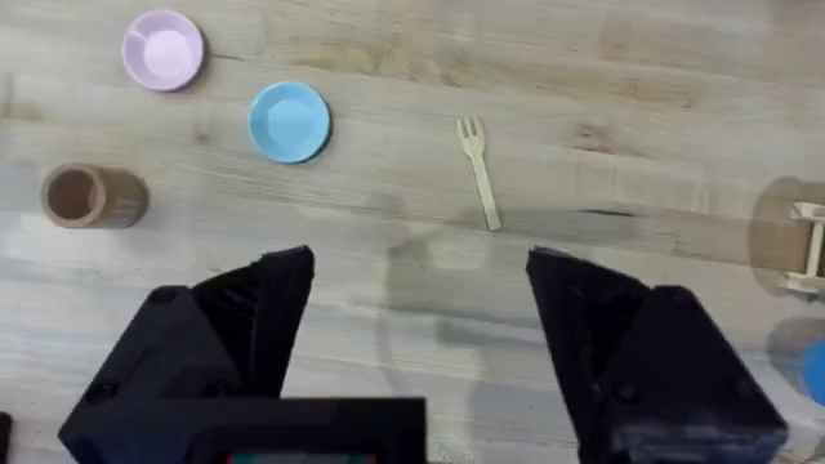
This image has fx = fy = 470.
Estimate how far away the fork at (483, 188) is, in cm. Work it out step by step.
True size ~ 11.6 cm
Edges: (466, 116), (494, 230)
Size in pixels = sqrt((494 - 466)**2 + (230 - 116)**2) = 117 px
Distance from the camera = focal length * true size / size in pixels = 470 * 11.6 / 117 = 46.6 cm
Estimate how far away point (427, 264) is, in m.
0.47
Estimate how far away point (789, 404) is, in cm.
46.3
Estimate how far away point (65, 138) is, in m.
0.47
